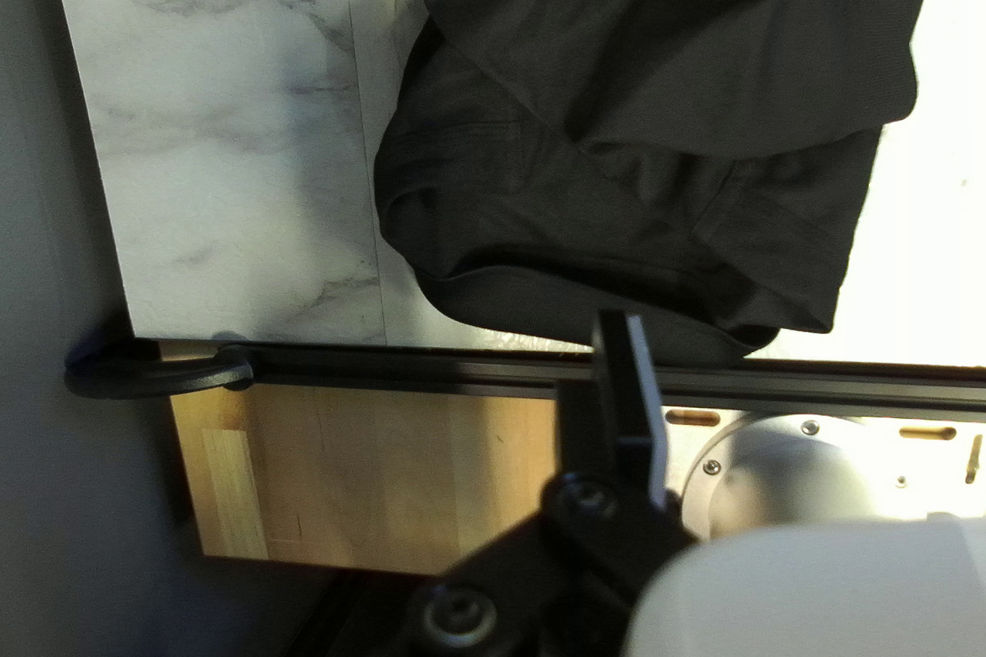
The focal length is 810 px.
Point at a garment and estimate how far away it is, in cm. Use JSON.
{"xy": [659, 77], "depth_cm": 33.3}
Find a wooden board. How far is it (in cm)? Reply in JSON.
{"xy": [346, 477], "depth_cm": 50.6}
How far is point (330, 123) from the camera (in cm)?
41.5
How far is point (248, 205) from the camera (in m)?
0.439
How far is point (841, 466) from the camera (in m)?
0.383
